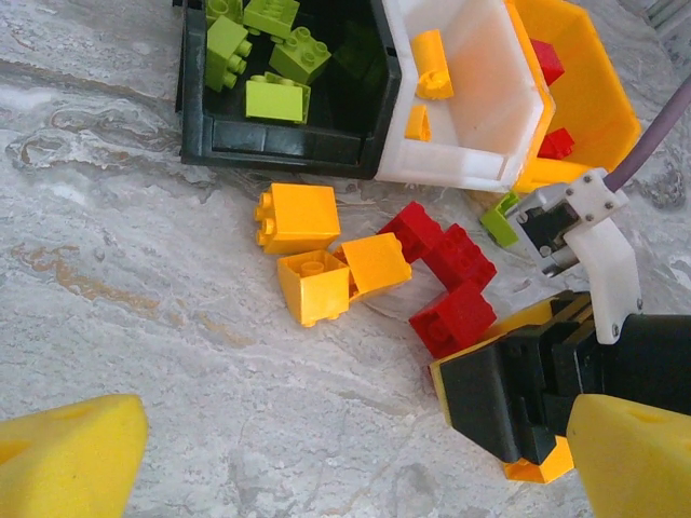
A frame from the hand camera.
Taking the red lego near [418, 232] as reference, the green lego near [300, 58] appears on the left side in the photo.
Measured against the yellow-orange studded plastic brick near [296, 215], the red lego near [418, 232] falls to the right in the image.
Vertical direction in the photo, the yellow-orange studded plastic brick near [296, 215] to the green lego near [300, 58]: up.
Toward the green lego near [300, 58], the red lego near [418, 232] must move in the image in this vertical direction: up.
